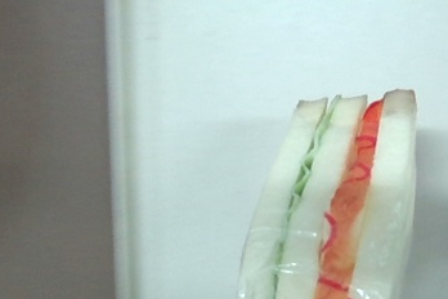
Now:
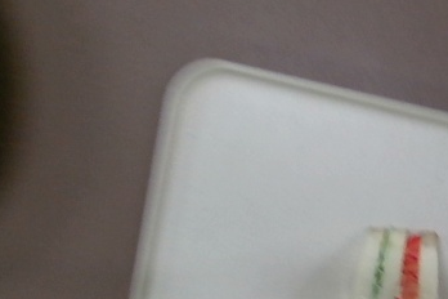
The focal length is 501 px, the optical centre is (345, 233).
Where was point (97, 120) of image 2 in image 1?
[27, 37]
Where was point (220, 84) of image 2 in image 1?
out of view
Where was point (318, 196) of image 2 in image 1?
[327, 89]
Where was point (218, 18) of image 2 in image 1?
out of view
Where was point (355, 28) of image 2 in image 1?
out of view
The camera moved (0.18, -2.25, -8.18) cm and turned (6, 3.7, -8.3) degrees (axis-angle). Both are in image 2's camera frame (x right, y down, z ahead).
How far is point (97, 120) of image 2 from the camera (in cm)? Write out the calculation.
In image 1: (27, 37)
Lens distortion: small
Corrected for the turn = (27, 37) rotated by (-6, -3.7, 8.3) degrees = (22, 43)
Shift in y = 43 - 120 = -77 px
Pixels from centre = 43 - 233 = -190 px
Depth = (focal length × move down - pixels from centre × move ahead) / shift = (501 × (-2.25) - (-190) × (-8.18)) / (-77) = (-1127.25 - 1554.2) / (-77) = -2681.45 / (-77) = 34.8 cm
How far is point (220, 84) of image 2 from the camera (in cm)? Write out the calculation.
In image 1: out of view, so can't triangulate
Depth ≈ 33.1 cm
